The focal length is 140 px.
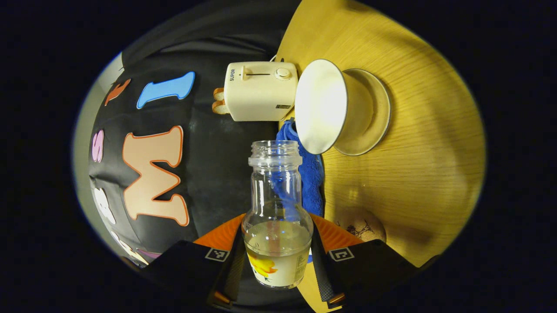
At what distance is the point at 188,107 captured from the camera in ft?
1.30

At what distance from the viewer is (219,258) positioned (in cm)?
5.4

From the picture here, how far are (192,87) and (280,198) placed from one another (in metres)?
0.53

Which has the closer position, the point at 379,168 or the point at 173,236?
the point at 379,168

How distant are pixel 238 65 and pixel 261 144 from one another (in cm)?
24.0

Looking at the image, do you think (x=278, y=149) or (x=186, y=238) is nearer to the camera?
(x=278, y=149)

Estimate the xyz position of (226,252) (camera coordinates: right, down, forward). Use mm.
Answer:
(-31, 63, 62)

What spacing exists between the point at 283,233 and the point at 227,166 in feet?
1.27

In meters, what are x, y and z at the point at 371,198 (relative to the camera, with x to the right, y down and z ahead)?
(0.102, 0.048, 0.121)

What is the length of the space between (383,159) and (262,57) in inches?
21.79

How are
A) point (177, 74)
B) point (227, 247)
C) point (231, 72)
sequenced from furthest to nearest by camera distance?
point (177, 74) > point (231, 72) > point (227, 247)

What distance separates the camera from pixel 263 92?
0.23 metres

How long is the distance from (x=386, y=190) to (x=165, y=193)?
21.94 inches

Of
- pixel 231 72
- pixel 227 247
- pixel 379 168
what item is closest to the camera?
pixel 227 247

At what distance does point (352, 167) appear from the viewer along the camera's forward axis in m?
0.15

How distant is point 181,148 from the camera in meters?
0.38

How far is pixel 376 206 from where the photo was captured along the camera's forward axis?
11.3cm

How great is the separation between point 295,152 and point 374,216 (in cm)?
12.1

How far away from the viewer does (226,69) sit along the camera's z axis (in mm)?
378

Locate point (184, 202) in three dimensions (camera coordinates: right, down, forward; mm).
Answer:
(-309, 160, 368)

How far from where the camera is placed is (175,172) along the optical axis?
14.51 inches

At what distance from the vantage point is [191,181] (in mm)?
388

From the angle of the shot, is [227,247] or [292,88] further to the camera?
[292,88]
